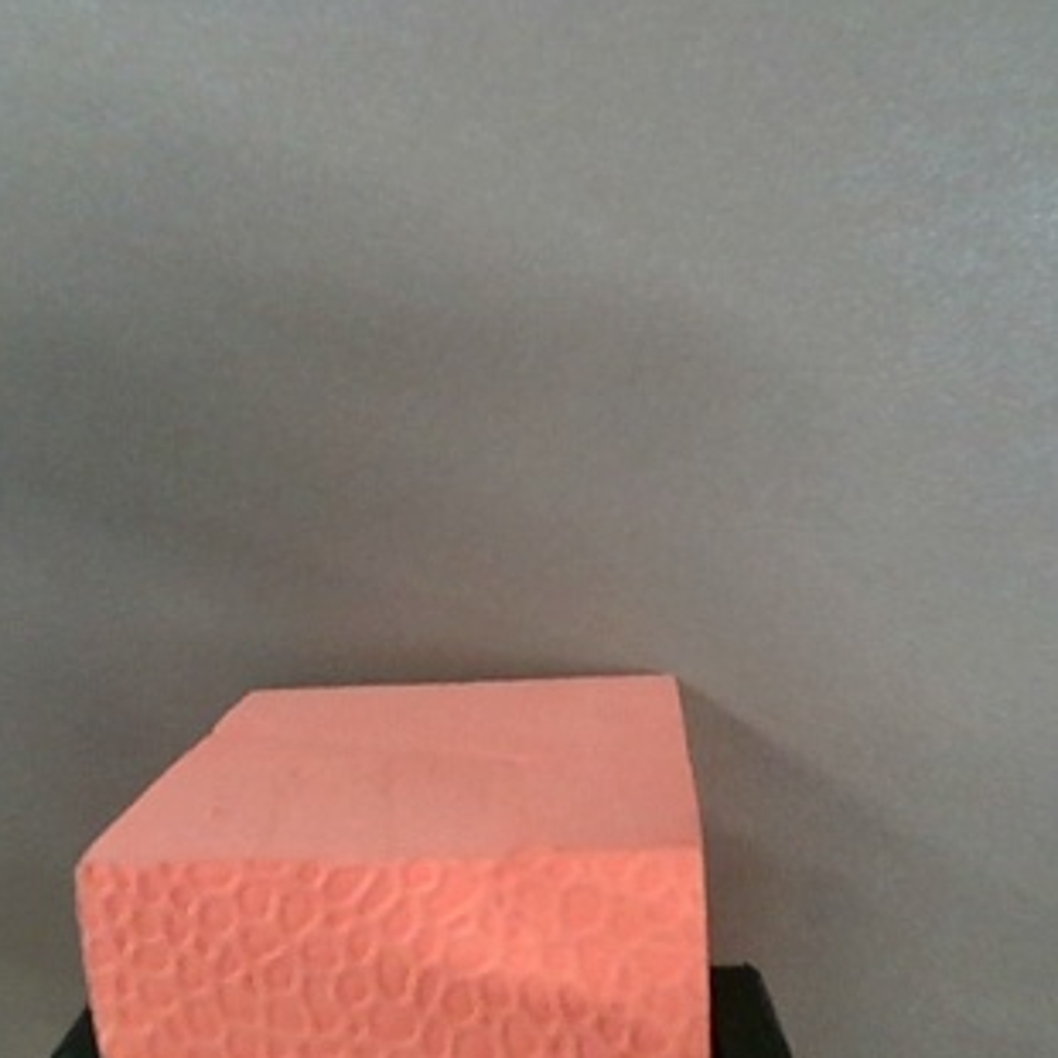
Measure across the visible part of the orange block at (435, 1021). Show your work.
True span ≈ 5.8 cm
Edges: (102, 1035), (705, 1010)
Span in the image = sqrt((705 - 102)^2 + (1035 - 1010)^2) = 604 px
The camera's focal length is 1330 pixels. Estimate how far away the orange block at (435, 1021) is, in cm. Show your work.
Distance from the camera = focal length * true span / span in the image = 1330 * 5.8 / 604 = 12.8 cm
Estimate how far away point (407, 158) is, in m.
0.171
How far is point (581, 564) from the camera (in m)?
0.176
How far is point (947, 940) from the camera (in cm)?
17.8
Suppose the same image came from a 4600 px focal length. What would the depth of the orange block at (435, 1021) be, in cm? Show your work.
Distance from the camera = focal length * true span / span in the image = 4600 * 5.8 / 604 = 44.2 cm
